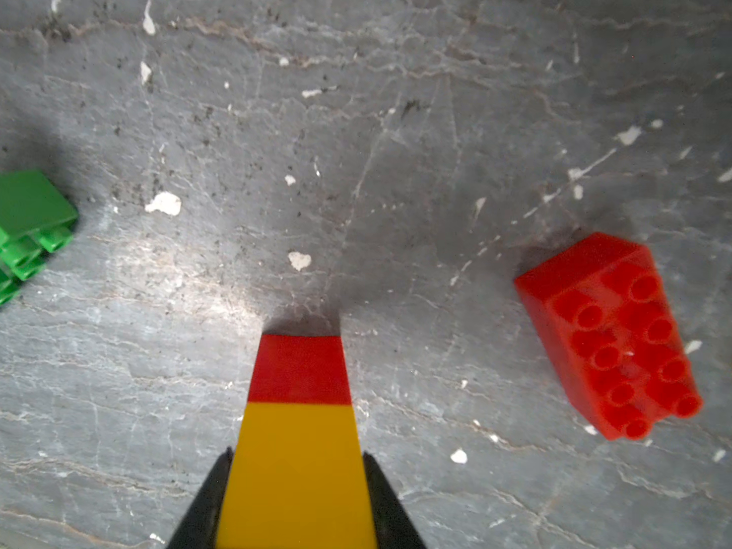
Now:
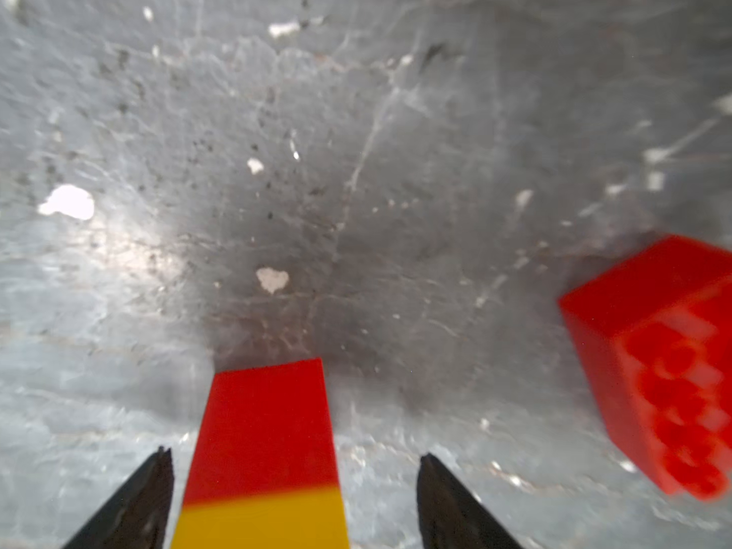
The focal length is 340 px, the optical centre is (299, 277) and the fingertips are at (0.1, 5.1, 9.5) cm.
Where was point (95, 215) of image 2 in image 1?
[181, 212]
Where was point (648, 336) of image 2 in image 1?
[567, 299]
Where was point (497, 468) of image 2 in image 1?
[478, 425]
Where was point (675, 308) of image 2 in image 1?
[588, 279]
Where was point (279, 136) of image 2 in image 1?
[306, 160]
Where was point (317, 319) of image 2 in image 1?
[331, 291]
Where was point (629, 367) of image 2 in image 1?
[559, 325]
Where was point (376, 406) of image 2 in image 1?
[376, 365]
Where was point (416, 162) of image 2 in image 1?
[401, 178]
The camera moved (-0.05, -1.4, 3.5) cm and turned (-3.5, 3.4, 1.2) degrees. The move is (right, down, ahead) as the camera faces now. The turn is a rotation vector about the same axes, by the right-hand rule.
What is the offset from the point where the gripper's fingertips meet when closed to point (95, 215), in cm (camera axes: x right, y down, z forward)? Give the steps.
Match in image 1: (181, 212)
Lens distortion: small
Without the rotation = (181, 212) rotated by (3.5, -3.4, -1.2) degrees = (154, 191)
Parallax in x = 154 - 95 = 59 px
Pixels from centre = 154 - 299 = -145 px
Depth = (focal length * move right - pixels from centre * move ahead) / parallax = (340 * (-0.05) - (-145) * 3.5) / 59 = (-17 - (-507.5)) / 59 = 490.5 / 59 = 8.3 cm
Right of the camera = (x - centre x) * depth / focal length = (95 - 299) * 8.3 / 340 = -5.0 cm
Down from the camera = (y - centre y) * depth / focal length = (215 - 277) * 8.3 / 340 = -1.5 cm
From the fingertips = (right, down, depth) - fingertips = (-5.0, -1.5, 8.3) - (0.1, 5.1, 9.5) = (-5.1, -6.6, -1.2) cm
Is that point where the fingertips would close? no
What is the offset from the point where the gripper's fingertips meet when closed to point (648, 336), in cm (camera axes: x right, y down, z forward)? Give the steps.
Match in image 1: (567, 299)
Lens distortion: small
Without the rotation = (567, 299) rotated by (3.5, -3.4, -1.2) degrees = (536, 273)
Parallax in x = 536 - 648 = -112 px
Pixels from centre = 536 - 299 = 237 px
Depth = (focal length * move right - pixels from centre * move ahead) / parallax = (340 * (-0.05) - 237 * 3.5) / (-112) = (-17 - 829.5) / (-112) = -846.5 / (-112) = 7.6 cm
Right of the camera = (x - centre x) * depth / focal length = (648 - 299) * 7.6 / 340 = 7.8 cm
Down from the camera = (y - centre y) * depth / focal length = (336 - 277) * 7.6 / 340 = 1.3 cm
From the fingertips = (right, down, depth) - fingertips = (7.8, 1.3, 7.6) - (0.1, 5.1, 9.5) = (7.7, -3.8, -1.9) cm
Is that point where the fingertips would close? no
